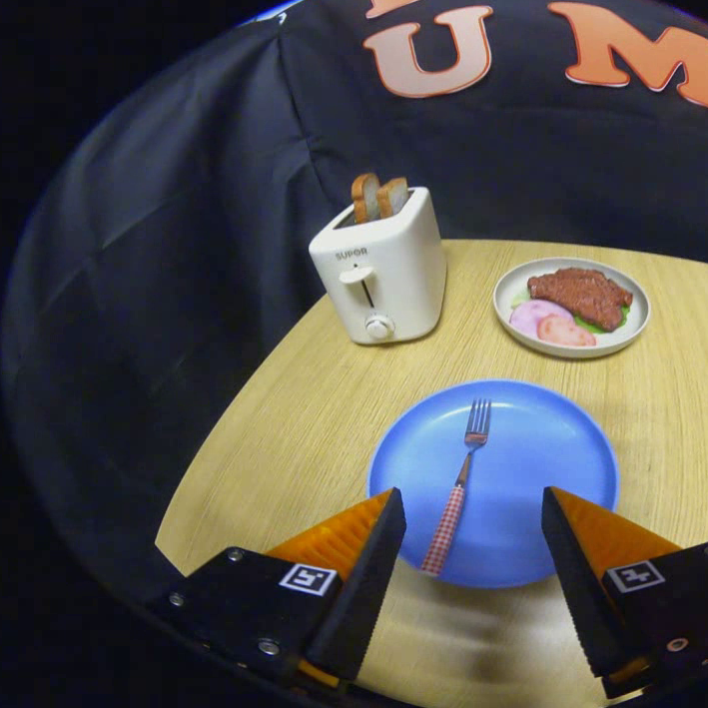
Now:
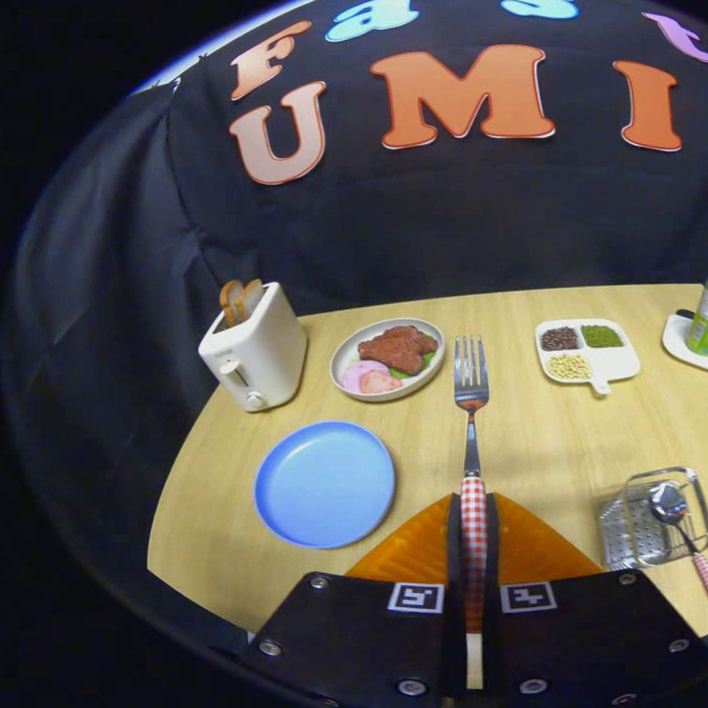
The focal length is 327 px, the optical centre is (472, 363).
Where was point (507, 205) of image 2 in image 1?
[702, 167]
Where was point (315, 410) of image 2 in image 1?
[464, 356]
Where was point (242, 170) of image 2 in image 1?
[375, 82]
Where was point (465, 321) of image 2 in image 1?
[651, 279]
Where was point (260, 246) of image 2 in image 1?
[383, 162]
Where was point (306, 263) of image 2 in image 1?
[438, 186]
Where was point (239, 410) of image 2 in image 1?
[342, 341]
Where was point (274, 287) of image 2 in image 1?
[422, 191]
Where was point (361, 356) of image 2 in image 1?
[533, 295]
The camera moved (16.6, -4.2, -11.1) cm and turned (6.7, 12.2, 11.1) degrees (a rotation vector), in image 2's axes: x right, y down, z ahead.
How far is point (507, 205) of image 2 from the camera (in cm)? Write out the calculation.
In image 1: (702, 167)
Lens distortion: too large to triangulate
Depth ≈ 58.8 cm
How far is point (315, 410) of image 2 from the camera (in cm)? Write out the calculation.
In image 1: (464, 356)
Lens distortion: too large to triangulate
Depth ≈ 47.5 cm
